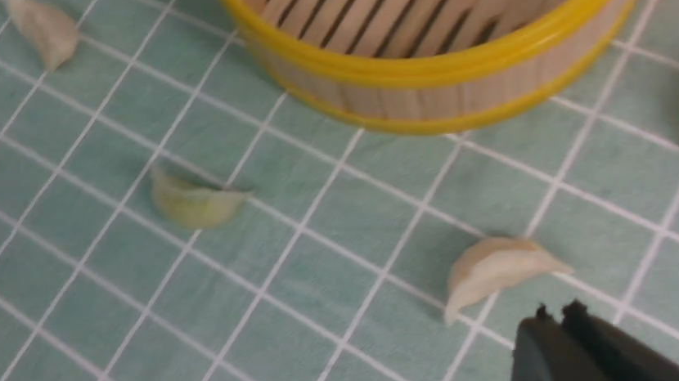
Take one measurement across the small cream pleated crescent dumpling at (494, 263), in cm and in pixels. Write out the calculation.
Real size ~ 2.3 cm
Edges: (484, 238), (505, 287)
Size in the image = sqrt((505 - 484)**2 + (287 - 238)**2) = 53 px
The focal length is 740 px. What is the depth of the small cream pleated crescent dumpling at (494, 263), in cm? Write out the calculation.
Distance = focal length * real size / size in the image = 740 * 2.3 / 53 = 32.1 cm
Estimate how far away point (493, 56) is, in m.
0.315
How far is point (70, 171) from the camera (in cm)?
42.8
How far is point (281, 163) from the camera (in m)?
0.395
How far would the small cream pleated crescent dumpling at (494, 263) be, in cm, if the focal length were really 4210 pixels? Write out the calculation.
Distance = focal length * real size / size in the image = 4210 * 2.3 / 53 = 182.7 cm
